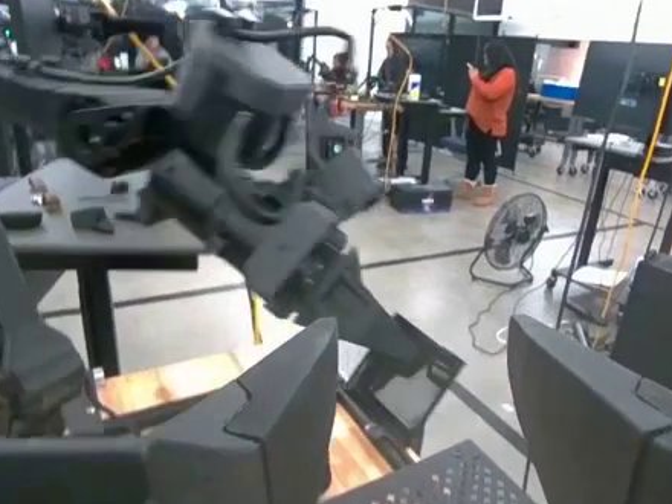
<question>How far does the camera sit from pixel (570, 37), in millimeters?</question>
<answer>5122</answer>
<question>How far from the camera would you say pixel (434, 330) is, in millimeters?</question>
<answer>2581</answer>
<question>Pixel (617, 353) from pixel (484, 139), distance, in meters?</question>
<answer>2.805</answer>
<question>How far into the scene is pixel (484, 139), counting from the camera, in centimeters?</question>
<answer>461.2</answer>
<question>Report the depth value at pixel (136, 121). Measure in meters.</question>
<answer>0.328</answer>
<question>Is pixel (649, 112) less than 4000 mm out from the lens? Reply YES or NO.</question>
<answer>YES</answer>
